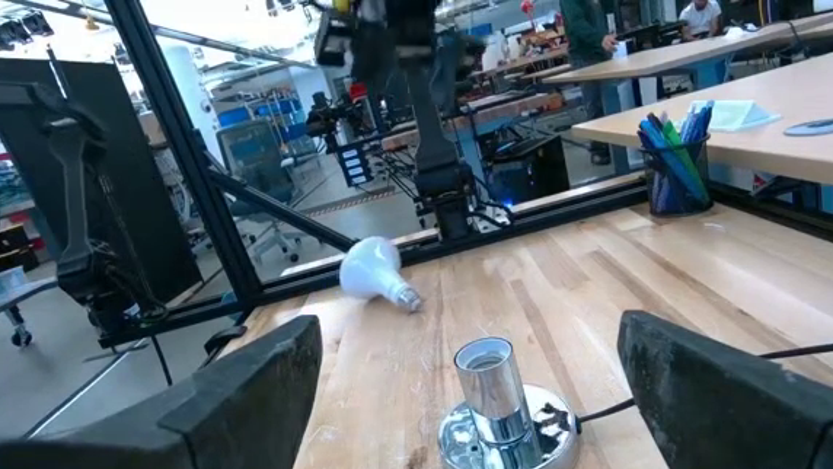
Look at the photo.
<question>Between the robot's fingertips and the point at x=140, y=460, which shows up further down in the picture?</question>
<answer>the point at x=140, y=460</answer>
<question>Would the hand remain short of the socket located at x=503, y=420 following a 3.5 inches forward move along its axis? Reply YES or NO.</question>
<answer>YES</answer>
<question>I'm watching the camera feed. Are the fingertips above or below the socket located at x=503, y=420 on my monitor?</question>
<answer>above</answer>
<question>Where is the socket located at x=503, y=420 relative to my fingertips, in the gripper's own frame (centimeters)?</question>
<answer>3.5 centimeters to the right, 14.5 centimeters down, 15.2 centimeters forward</answer>
